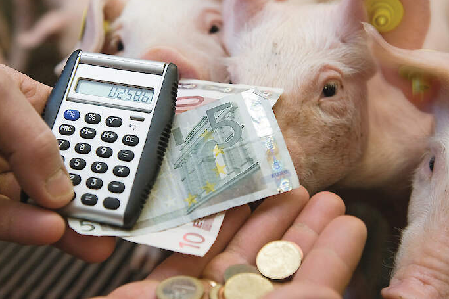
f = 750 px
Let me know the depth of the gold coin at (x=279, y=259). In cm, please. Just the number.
37.6
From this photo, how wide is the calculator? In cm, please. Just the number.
6.5
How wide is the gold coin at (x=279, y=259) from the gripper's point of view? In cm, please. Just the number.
2.3
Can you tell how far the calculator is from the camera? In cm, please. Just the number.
39.7
